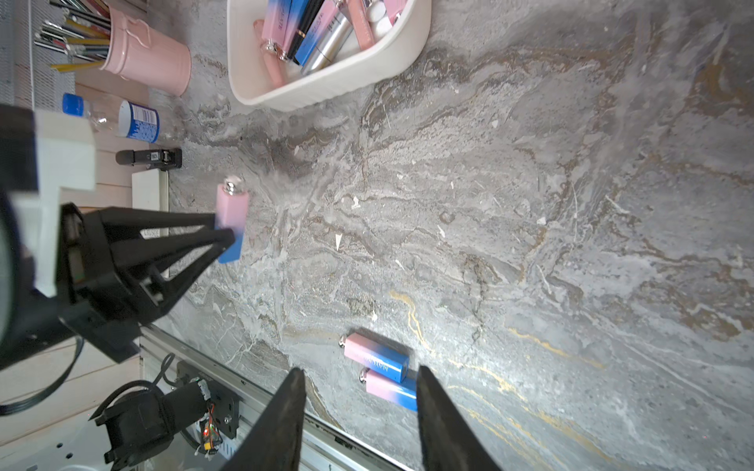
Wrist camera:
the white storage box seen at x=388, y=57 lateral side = right
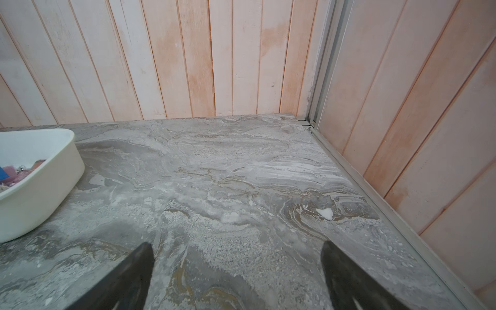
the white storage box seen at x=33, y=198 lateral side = left
